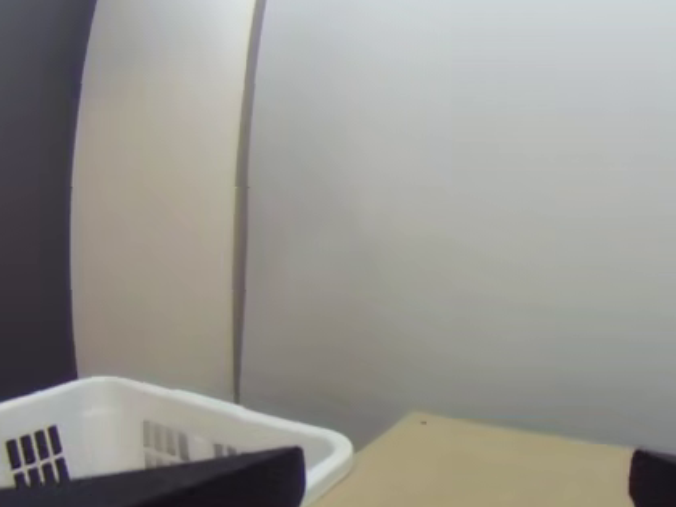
Question: Distance of the point at column 417, row 211 relative to the point at column 164, row 156? In cm, please. Leave out the unit.
Answer: 51.5

Question: Please identify which of the point at column 193, row 92 and the point at column 36, row 411 is nearest the camera.
Answer: point at column 36, row 411

Question: Checking: how far is the point at column 430, row 358 from my camera right now? In cm, please. Leave out the unit.
Answer: 72.0

Question: At what distance from the camera does the point at column 269, row 340 appear? In cm, please. Leave out the unit.
Answer: 86.8

Question: How much distance separates the camera from the point at column 164, row 156? In cm, please. Leave out the unit.
Answer: 98.4

Question: Could you estimate how far the point at column 646, row 61 is from the camera? In cm, please. Leave out the unit.
Answer: 55.9

Question: Give me the direct distance from the point at column 193, row 92 to the point at column 269, row 340. In cm, please. Leave out the unit.
Answer: 45.2

